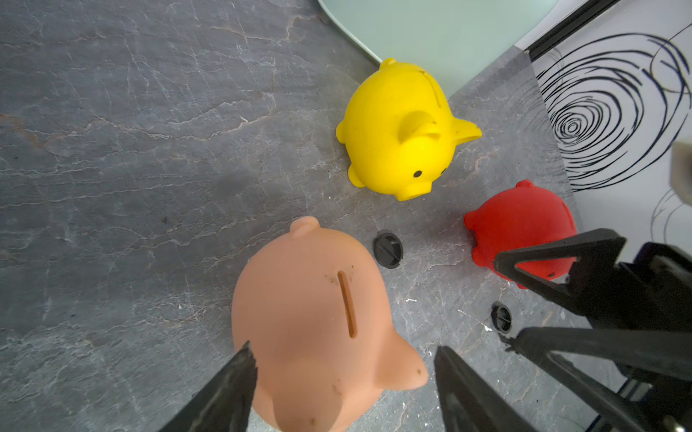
Prompt: The yellow piggy bank @ [400, 131] or the red piggy bank @ [524, 218]: which one is nearer the fingertips?
Response: The yellow piggy bank.

